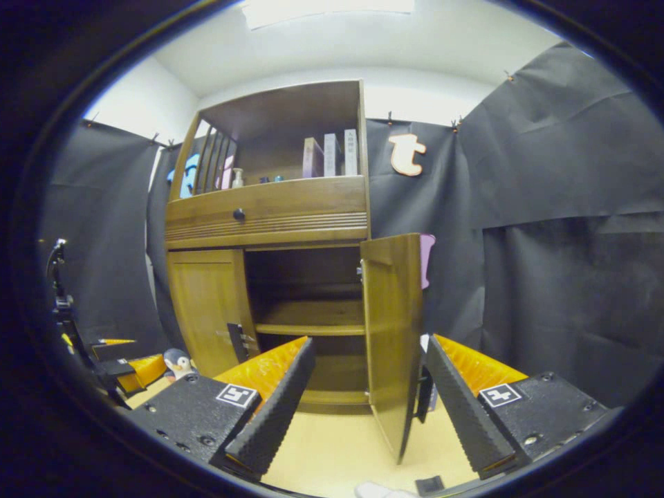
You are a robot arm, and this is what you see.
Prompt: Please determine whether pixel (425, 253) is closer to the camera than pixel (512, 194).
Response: no

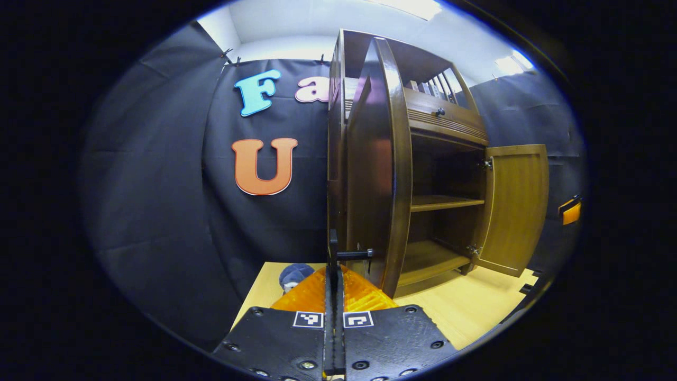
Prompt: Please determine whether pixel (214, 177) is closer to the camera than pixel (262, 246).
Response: yes

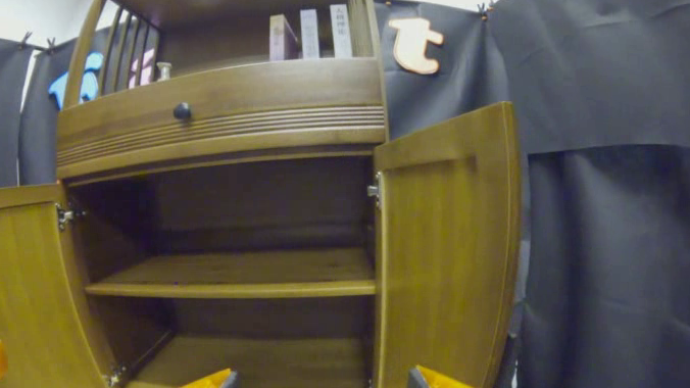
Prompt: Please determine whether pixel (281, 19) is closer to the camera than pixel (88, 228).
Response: no

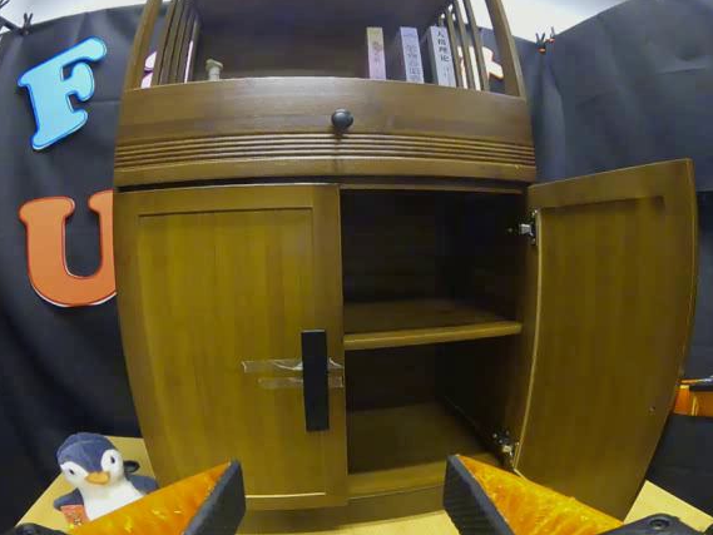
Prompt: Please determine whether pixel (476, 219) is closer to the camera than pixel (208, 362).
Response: no

